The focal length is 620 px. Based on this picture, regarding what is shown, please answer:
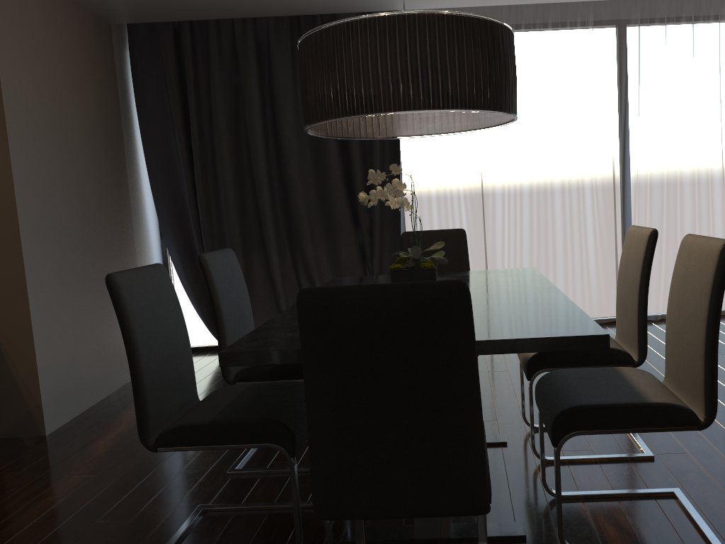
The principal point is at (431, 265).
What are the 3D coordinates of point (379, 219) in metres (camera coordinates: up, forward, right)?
(0.37, 4.88, -0.41)

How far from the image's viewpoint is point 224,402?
212 cm

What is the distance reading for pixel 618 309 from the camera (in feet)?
9.44

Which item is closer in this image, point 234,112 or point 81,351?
point 81,351

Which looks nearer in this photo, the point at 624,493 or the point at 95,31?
the point at 624,493

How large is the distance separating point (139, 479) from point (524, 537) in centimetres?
171

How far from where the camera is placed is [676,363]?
211 centimetres

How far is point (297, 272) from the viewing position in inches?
192

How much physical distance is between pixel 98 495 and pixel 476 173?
349cm

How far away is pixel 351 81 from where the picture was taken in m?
1.99

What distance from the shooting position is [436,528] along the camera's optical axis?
207cm

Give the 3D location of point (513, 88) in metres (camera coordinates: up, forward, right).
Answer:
(0.63, 2.20, 0.29)

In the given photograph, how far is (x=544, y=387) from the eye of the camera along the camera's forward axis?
7.15ft

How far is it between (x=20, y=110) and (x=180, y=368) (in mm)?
2055

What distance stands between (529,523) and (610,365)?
75 cm

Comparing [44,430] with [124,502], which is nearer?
[124,502]

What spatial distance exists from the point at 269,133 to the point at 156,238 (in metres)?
1.24

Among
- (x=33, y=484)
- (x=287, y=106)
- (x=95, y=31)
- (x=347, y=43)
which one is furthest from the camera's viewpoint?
(x=287, y=106)

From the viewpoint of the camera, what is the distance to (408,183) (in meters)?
5.05

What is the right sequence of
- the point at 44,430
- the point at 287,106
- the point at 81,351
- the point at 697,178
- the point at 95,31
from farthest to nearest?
the point at 697,178 > the point at 287,106 > the point at 95,31 > the point at 81,351 > the point at 44,430

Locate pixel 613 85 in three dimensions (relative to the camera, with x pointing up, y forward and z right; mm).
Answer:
(1466, 5064, 1485)

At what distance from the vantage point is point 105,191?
416 centimetres

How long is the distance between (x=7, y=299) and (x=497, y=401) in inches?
105
